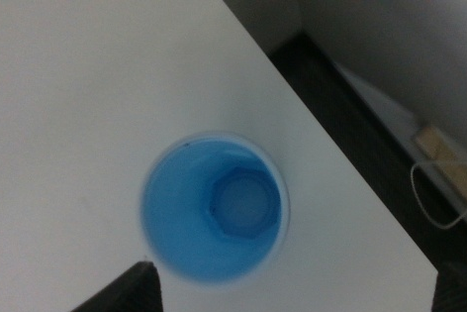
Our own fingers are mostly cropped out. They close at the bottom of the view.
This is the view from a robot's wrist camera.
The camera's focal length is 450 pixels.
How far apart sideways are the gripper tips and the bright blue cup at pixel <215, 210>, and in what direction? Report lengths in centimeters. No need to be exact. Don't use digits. left: four centimetres
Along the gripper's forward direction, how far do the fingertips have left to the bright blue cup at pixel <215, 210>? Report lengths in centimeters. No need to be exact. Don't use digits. fifteen centimetres
